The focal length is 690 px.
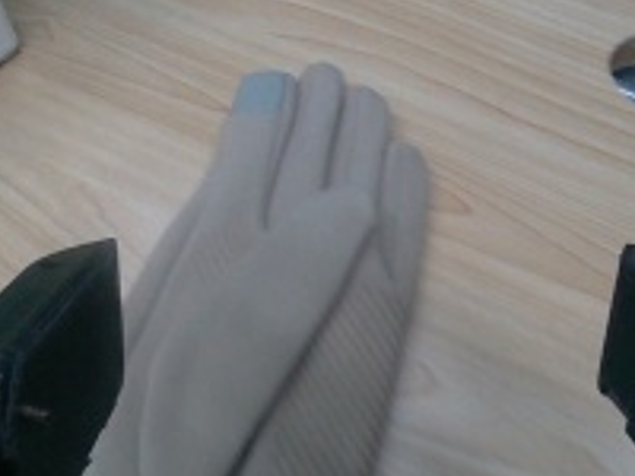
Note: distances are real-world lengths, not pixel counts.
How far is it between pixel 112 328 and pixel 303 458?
10.1 cm

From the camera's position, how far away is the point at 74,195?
0.243m

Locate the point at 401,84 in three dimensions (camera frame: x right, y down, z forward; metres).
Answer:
(0.033, -0.060, 0.274)

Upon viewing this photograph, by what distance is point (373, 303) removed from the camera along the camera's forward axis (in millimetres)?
203

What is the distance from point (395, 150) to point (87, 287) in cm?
17.4

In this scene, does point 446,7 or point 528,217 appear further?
point 446,7

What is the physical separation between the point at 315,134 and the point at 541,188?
0.081m

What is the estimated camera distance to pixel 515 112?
0.866ft

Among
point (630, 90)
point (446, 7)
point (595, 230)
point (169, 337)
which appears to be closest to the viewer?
point (169, 337)

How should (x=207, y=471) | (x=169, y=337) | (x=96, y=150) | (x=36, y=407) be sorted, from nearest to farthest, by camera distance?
(x=36, y=407), (x=207, y=471), (x=169, y=337), (x=96, y=150)

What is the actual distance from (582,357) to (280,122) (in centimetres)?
12.8

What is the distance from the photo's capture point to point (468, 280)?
221mm

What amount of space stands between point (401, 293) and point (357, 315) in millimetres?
18

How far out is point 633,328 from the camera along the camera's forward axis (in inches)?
3.60

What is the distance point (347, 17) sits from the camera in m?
0.297

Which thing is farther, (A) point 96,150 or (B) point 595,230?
(A) point 96,150

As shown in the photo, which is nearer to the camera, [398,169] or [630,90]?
[398,169]

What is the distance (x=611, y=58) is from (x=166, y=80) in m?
0.179

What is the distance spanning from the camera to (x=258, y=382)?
0.192 metres

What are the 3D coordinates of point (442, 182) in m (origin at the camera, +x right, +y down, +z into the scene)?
(0.044, -0.019, 0.245)

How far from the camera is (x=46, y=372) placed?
7.4 centimetres

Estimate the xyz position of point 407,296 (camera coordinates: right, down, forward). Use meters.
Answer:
(0.028, 0.018, 0.214)

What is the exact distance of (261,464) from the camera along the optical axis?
0.595ft
